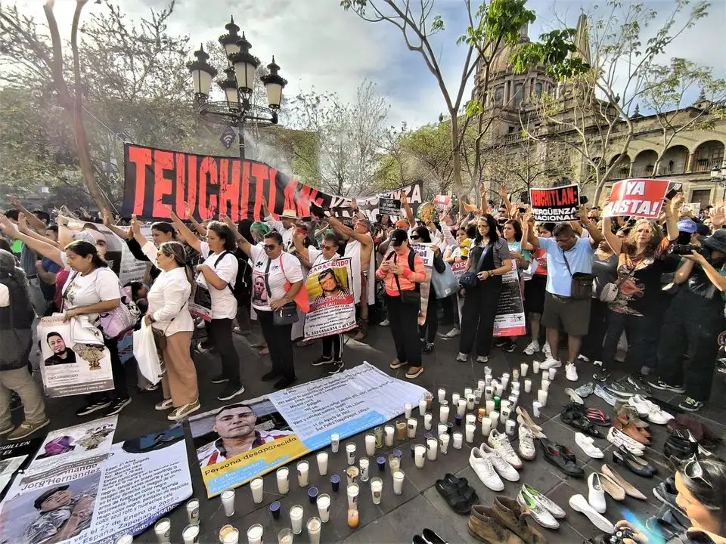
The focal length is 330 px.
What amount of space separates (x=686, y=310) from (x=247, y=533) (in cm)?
498

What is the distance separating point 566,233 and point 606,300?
113cm

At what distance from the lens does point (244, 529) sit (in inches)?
93.2

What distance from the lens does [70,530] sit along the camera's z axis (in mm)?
2311

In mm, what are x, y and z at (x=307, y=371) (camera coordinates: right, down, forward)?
(-801, 1433, 4785)

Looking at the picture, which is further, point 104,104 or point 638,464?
point 104,104

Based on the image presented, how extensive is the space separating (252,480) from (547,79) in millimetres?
44280

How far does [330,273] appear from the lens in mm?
4641

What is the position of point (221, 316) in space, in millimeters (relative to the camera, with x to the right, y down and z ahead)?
(-1625, 510, 3828)

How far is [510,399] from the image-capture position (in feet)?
12.5

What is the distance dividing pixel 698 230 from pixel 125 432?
8.60 m

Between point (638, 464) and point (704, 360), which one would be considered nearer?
point (638, 464)

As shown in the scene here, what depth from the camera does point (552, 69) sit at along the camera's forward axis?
7.35 meters

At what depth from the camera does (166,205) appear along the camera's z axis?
178 inches

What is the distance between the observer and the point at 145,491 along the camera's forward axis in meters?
2.63

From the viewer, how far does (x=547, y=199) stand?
4.32 meters

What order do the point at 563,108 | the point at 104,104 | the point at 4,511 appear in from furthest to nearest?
the point at 563,108, the point at 104,104, the point at 4,511

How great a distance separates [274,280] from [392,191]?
15.6ft

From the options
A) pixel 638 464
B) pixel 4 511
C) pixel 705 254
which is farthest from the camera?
pixel 705 254

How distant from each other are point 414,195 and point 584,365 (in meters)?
5.01

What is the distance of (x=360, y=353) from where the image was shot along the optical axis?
17.6ft

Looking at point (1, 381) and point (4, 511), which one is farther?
point (1, 381)

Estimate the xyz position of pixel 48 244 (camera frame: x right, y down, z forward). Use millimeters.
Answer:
(-3743, -329, 3957)
